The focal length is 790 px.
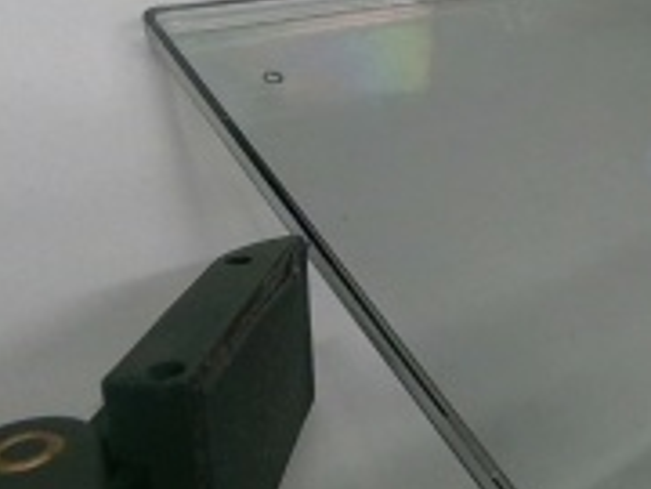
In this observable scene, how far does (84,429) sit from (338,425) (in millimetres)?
53

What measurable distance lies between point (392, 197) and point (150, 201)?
3.9 centimetres

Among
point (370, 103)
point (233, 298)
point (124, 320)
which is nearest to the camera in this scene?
point (233, 298)

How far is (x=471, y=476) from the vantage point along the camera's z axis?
0.115 m

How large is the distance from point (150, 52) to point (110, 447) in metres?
0.085

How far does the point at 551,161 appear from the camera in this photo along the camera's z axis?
0.150 m

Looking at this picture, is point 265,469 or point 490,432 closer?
point 265,469

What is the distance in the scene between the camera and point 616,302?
0.455ft

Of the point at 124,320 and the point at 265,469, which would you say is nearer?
the point at 265,469

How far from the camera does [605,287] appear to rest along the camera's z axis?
140 millimetres

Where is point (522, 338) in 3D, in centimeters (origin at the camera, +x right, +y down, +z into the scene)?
(3.3, 1.6, 13.0)

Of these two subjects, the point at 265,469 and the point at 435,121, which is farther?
the point at 435,121

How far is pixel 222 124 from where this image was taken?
0.430 ft

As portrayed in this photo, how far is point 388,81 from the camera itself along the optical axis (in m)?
0.148

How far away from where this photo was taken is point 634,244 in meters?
0.147

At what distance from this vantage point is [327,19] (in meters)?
0.151

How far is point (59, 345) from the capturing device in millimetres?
111

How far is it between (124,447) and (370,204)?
0.247 feet

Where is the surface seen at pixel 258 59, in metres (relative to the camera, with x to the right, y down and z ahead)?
(-0.011, -0.032, 0.142)

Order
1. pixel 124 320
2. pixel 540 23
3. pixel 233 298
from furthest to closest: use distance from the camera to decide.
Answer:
1. pixel 540 23
2. pixel 124 320
3. pixel 233 298

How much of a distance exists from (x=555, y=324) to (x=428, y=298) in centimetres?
2.4

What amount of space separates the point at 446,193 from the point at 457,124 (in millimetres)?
16

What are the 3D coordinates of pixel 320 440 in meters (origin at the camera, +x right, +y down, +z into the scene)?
(0.000, 0.028, 0.113)
